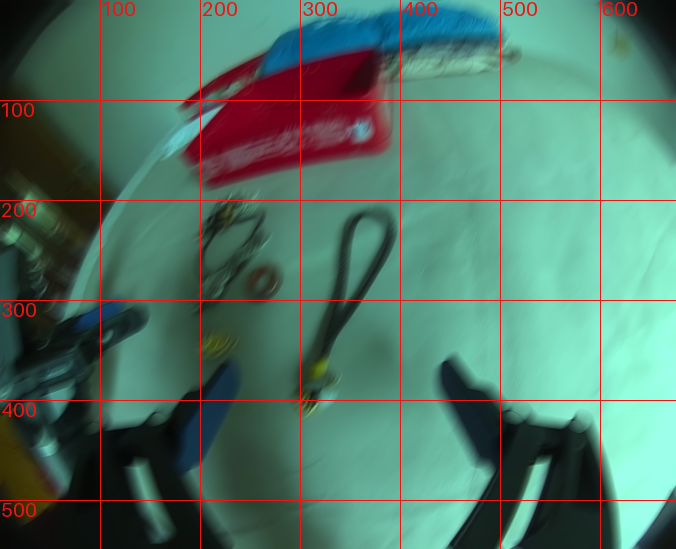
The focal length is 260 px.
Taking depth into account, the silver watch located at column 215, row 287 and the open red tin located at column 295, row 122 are 17cm apart.
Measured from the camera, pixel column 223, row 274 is 22cm away.
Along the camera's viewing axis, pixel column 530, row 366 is 12cm out.
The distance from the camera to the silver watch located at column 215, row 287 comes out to 21cm.
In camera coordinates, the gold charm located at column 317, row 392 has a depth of 14cm.
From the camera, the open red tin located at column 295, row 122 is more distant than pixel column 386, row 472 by 9cm.
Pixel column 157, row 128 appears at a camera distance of 75cm.
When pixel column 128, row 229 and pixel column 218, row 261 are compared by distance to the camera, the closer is pixel column 218, row 261.
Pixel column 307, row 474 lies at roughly 13cm from the camera.
